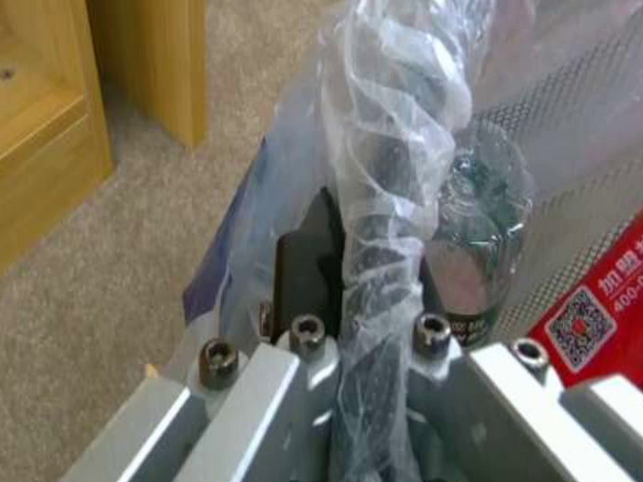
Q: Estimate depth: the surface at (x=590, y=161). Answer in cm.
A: about 19.0 centimeters
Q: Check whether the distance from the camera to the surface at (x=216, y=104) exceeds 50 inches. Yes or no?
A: no
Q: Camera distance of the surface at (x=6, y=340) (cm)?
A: about 37.6 centimeters
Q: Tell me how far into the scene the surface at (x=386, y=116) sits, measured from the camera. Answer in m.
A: about 0.113 meters
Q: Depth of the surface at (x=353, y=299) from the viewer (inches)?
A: about 4.1 inches
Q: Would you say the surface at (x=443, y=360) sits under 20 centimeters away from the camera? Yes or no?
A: yes
